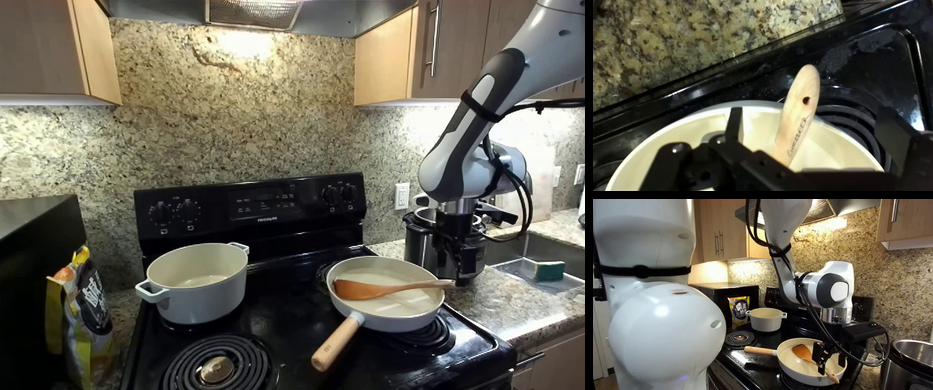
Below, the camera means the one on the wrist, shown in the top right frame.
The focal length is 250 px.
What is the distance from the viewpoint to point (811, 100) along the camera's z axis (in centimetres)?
16.8

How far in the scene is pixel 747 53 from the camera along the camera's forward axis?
0.283m

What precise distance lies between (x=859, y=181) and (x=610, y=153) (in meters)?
0.274

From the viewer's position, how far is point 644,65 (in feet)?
0.985

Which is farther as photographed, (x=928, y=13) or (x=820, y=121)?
(x=928, y=13)

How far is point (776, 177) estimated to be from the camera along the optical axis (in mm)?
84

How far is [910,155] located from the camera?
3.77 inches

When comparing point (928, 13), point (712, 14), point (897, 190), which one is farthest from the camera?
point (712, 14)

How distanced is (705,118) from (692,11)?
148 mm

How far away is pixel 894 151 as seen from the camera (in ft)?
0.442

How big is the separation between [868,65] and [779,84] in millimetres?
94

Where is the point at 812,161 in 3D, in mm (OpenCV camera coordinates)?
(55, 72, 270)

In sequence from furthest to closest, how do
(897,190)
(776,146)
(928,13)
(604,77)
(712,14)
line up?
1. (604,77)
2. (712,14)
3. (928,13)
4. (776,146)
5. (897,190)

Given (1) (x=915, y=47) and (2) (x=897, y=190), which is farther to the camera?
(1) (x=915, y=47)

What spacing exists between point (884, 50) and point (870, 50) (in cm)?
1.4

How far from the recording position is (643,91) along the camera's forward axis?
0.310 metres

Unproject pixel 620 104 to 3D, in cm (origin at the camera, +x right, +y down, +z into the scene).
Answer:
(-17.9, 1.2, 31.1)

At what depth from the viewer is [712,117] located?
0.645 ft

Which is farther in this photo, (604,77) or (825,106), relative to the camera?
(604,77)

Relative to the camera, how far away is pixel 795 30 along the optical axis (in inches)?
11.39

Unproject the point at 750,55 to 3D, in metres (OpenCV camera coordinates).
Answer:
(-0.013, -0.043, 0.262)

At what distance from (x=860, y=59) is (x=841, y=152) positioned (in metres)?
0.097

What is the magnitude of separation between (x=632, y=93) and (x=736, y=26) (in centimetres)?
15.7
